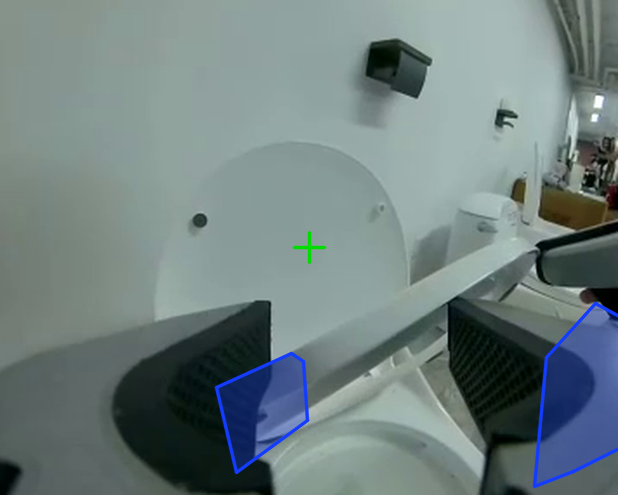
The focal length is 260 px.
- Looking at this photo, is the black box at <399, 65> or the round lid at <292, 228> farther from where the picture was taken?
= black box
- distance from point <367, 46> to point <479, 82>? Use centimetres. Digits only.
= 79.6
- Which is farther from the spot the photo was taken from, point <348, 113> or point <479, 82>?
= point <479, 82>
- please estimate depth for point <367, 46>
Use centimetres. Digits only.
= 55.6
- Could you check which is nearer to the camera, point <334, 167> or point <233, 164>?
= point <233, 164>
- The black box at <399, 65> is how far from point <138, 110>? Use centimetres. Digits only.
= 60.3
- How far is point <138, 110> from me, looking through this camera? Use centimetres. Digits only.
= 40.3
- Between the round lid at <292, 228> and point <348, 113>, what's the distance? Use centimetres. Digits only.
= 45.8
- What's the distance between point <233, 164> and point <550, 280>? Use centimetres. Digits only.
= 31.1
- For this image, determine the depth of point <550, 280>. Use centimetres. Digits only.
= 13.5
